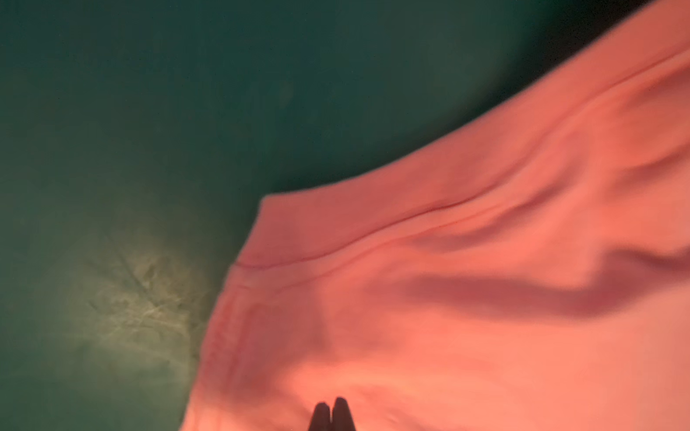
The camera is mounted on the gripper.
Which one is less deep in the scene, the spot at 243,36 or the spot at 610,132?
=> the spot at 243,36
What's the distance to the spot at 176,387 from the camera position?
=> about 3.9 inches
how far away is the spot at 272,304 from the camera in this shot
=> about 4.0 inches
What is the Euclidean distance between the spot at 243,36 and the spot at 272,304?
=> about 3.1 inches
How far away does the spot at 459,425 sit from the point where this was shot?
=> about 5.1 inches
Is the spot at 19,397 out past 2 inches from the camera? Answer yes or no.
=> yes
